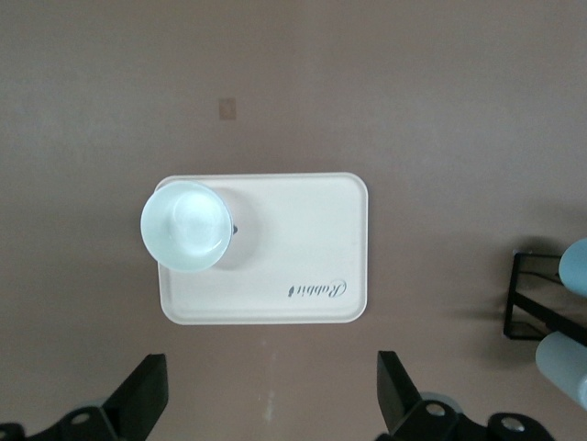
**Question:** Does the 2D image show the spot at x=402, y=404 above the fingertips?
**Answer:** no

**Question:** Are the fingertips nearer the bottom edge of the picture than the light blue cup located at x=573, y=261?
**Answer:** yes

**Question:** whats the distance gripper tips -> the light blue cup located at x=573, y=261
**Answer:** 42.1 cm

